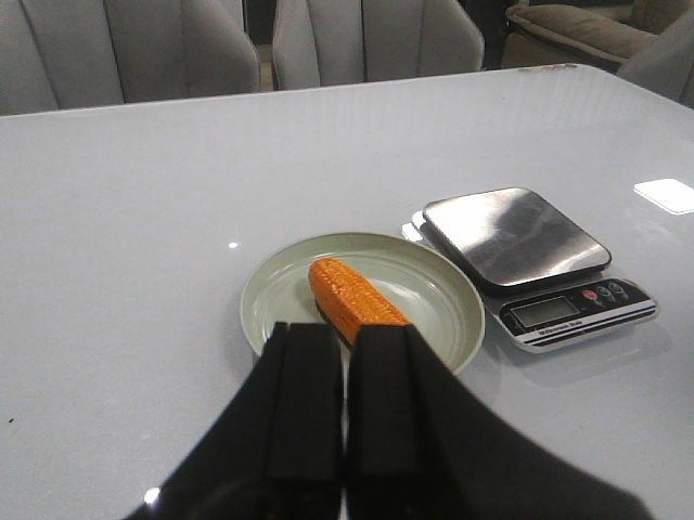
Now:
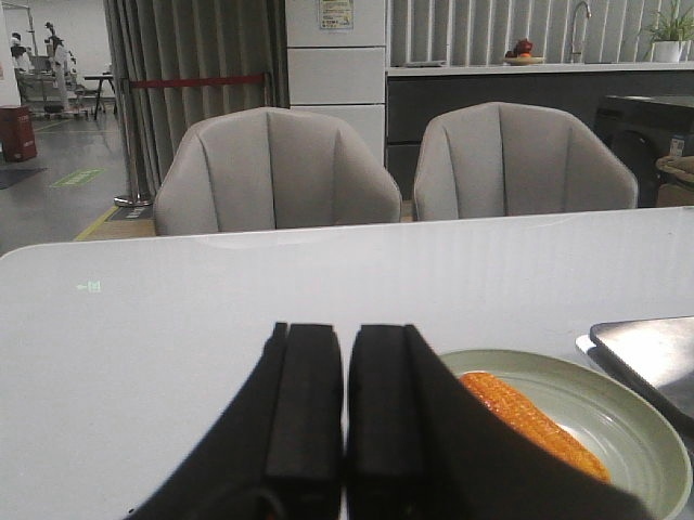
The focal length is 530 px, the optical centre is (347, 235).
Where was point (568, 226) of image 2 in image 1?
[418, 94]
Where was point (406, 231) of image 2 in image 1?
[263, 101]
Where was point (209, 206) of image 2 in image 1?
[40, 74]
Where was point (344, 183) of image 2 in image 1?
[196, 45]
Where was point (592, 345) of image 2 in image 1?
[424, 221]
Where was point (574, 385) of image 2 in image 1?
[407, 258]
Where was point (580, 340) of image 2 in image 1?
[416, 216]
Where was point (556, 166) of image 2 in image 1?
[413, 23]
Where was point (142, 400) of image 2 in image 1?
[2, 312]
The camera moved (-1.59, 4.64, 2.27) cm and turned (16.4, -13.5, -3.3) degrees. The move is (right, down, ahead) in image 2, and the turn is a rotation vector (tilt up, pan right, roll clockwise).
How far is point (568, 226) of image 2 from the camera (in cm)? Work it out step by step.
Match in image 1: (418, 94)
Lens distortion: small
Corrected for the turn = (418, 94) rotated by (-16.4, 13.5, 3.3) degrees = (552, 254)
Disparity in y = 254 − 226 = 28 px
Pixels from centre = 254 − 235 = 19 px
Depth = (focal length × move down − pixels from centre × move ahead) / disparity = (530 × 4.64 − 19 × 2.27) / 28 = (2459.2 − 43.13) / 28 = 2416.07 / 28 = 86.3 cm
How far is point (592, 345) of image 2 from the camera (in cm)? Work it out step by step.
Match in image 1: (424, 221)
Lens distortion: small
Corrected for the turn = (424, 221) rotated by (-16.4, 13.5, 3.3) degrees = (561, 390)
Disparity in y = 390 − 345 = 45 px
Pixels from centre = 390 − 235 = 155 px
Depth = (focal length × move down − pixels from centre × move ahead) / disparity = (530 × 4.64 − 155 × 2.27) / 45 = (2459.2 − 351.85) / 45 = 2107.35 / 45 = 46.8 cm
